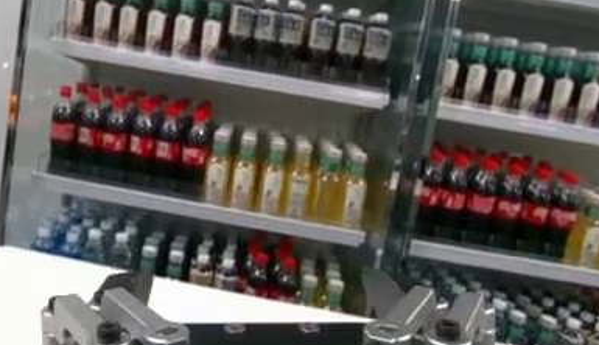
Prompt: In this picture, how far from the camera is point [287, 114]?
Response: around 1.62m

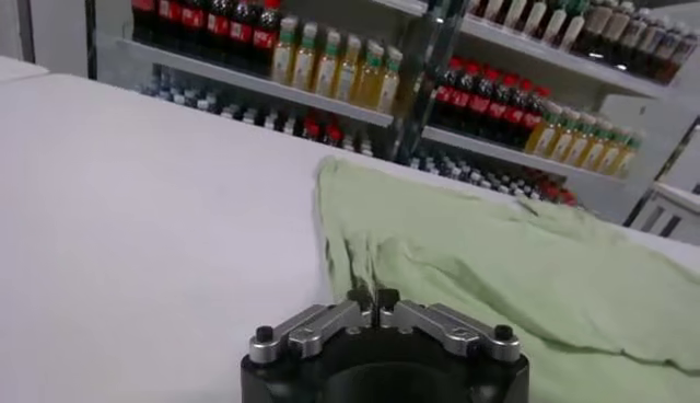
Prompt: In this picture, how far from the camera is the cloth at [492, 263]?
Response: around 0.38m

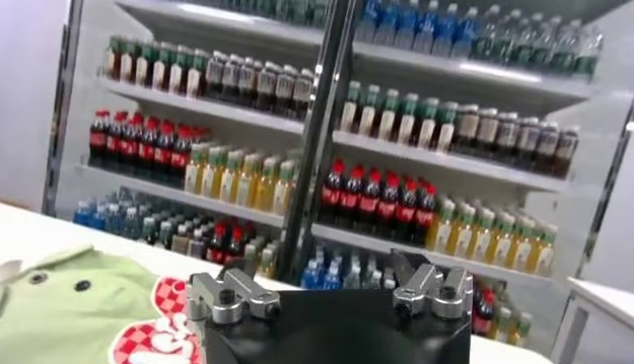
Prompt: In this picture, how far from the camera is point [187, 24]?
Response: around 1.40m

